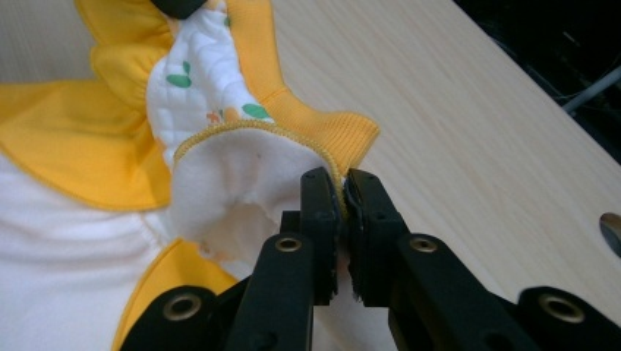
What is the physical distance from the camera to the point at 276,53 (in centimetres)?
14.5

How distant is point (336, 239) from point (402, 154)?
198 mm

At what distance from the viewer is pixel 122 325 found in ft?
0.501

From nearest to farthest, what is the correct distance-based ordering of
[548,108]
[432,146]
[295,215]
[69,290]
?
[295,215] → [69,290] → [432,146] → [548,108]

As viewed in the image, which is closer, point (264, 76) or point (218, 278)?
point (264, 76)

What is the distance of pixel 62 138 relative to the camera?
0.605 ft

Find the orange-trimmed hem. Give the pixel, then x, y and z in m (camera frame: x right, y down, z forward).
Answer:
(330,165), at (0.006, -0.003, 0.093)

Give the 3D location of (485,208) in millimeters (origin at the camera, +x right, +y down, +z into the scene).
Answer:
(141, 27, 254)

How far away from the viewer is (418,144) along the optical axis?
0.883ft

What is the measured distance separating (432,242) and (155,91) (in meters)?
0.145

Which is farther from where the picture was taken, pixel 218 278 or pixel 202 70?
pixel 218 278

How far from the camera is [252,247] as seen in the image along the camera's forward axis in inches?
5.16

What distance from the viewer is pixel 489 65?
1.170 feet

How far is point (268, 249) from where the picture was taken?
6.7 cm

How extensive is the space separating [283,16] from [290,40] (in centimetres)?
3.2

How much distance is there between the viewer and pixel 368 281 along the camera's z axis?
0.250ft

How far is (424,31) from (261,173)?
33.2 cm

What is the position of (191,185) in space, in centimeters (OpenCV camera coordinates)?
(-4.0, 0.3, 10.7)
